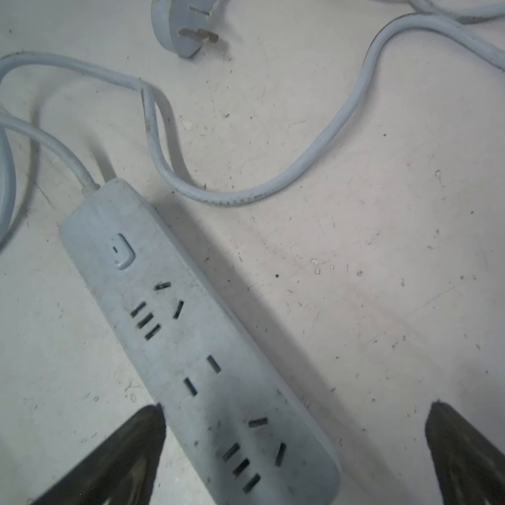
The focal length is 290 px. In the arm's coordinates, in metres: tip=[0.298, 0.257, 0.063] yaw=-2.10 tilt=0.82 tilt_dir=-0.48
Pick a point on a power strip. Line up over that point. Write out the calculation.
Power strip: at (259, 449)
Spot straight below the gripper: (297, 412)
Error right in the image ≈ -0.015 m
Error up in the image ≈ -0.012 m
Image right, in the arm's axes = (cos(yaw), sin(yaw)) = (cos(-2.10), sin(-2.10)) = (-0.505, -0.863)
Image up, in the arm's axes = (-sin(yaw), cos(yaw)) = (0.863, -0.505)
Move = error right × image right + error up × image up = -0.015 × (-0.505, -0.863) + (-0.012) × (0.863, -0.505) = (-0.003, 0.019) m
Goal = tip + move = (0.298, 0.257) + (-0.003, 0.019) = (0.295, 0.276) m
Distance to move = √((-0.003)² + 0.019²) = 0.019 m
Lined up already (within 0.02 m)? 0.019 < 0.02, so yes
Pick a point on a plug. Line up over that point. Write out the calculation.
Plug: at (176, 33)
Spot straight below the gripper: (297, 412)
Error right in the image ≈ -0.081 m
Error up in the image ≈ 0.212 m
Image right, in the arm's axes = (cos(yaw), sin(yaw)) = (cos(-2.10), sin(-2.10)) = (-0.505, -0.863)
Image up, in the arm's axes = (-sin(yaw), cos(yaw)) = (0.863, -0.505)
Move = error right × image right + error up × image up = -0.081 × (-0.505, -0.863) + 0.212 × (0.863, -0.505) = (0.224, -0.037) m
Goal = tip + move = (0.298, 0.257) + (0.224, -0.037) = (0.522, 0.220) m
Distance to move = √(0.224² + (-0.037)²) = 0.227 m
Lined up already (within 0.02 m)? 0.227 ≥ 0.02, so no
